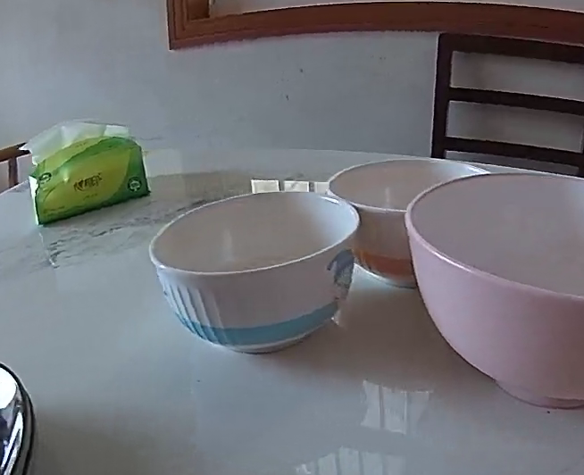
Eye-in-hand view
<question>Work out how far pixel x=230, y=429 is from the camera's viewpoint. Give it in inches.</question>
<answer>Maybe 9in.</answer>
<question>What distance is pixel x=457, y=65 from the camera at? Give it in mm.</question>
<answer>Roughly 1085mm from the viewpoint.</answer>
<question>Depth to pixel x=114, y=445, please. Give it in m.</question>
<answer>It's 0.24m away.</answer>
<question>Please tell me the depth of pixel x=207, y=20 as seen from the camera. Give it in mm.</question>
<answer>Around 1300mm.</answer>
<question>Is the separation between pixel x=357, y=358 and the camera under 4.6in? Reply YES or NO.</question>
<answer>NO.</answer>
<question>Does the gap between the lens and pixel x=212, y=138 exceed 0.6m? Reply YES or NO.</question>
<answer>YES.</answer>
